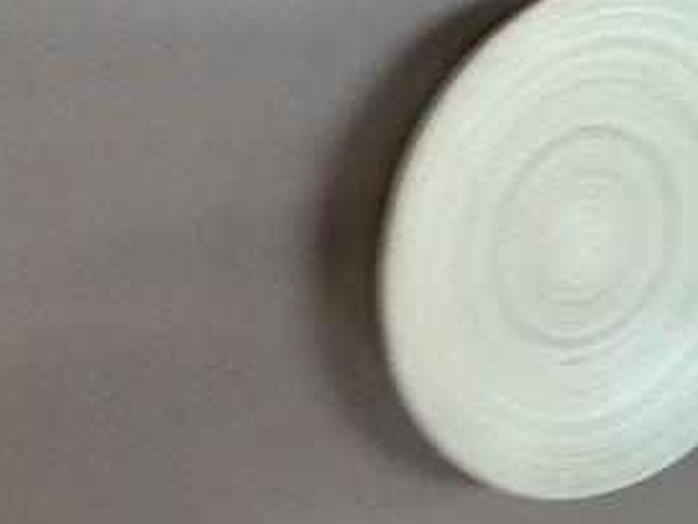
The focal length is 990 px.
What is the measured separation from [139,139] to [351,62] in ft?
0.394

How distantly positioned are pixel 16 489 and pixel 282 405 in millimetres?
151

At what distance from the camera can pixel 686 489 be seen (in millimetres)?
719

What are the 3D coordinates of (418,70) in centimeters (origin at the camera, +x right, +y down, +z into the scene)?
(3.4, -10.1, 54.3)

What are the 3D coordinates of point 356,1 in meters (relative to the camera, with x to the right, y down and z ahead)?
(0.002, -0.132, 0.516)

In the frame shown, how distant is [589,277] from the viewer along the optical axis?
23.91 inches

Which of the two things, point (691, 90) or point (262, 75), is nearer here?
point (262, 75)

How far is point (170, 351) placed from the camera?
50.6 cm

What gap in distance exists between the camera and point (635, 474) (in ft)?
2.052

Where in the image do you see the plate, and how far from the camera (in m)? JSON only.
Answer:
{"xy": [609, 233], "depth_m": 0.608}

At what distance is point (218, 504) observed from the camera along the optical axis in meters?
0.541

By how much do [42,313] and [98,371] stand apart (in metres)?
0.044

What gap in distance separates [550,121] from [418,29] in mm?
90

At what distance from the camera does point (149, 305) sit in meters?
0.495

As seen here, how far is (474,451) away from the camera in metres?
0.566

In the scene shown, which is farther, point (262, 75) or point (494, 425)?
point (494, 425)

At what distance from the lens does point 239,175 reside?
0.504 meters

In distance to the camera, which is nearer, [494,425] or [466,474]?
[494,425]
